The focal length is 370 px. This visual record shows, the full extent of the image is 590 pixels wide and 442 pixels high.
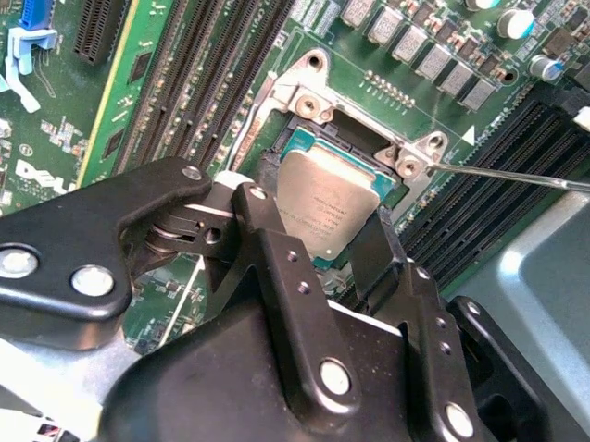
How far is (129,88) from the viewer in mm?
115

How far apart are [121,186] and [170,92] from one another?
6.0 centimetres

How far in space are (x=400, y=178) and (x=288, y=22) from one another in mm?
72

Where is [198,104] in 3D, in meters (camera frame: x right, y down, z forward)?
(-0.035, -0.043, 0.133)

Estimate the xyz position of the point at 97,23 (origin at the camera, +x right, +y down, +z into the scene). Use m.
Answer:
(-0.061, -0.061, 0.112)

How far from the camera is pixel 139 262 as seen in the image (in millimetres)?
100

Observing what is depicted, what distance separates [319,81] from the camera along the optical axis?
129mm

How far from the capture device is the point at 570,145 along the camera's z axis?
0.457ft

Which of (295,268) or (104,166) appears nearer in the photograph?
(295,268)

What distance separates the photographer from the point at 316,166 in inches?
5.44

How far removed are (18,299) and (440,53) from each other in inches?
5.06

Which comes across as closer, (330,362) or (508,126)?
(330,362)

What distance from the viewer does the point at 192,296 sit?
0.190m

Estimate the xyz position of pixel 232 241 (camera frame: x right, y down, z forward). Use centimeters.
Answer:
(-1.8, 0.6, 11.0)

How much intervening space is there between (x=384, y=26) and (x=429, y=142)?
4.8 centimetres

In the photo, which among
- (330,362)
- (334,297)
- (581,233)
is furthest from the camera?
(334,297)

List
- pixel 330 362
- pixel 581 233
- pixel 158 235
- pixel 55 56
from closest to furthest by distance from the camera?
pixel 330 362 → pixel 158 235 → pixel 55 56 → pixel 581 233

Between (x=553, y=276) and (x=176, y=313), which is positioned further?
(x=176, y=313)

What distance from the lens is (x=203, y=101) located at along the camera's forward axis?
0.132m

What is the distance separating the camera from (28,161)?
0.149m

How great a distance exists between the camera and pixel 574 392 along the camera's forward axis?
4.83 inches

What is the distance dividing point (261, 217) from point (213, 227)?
0.017m

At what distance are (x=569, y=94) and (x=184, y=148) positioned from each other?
0.439 feet
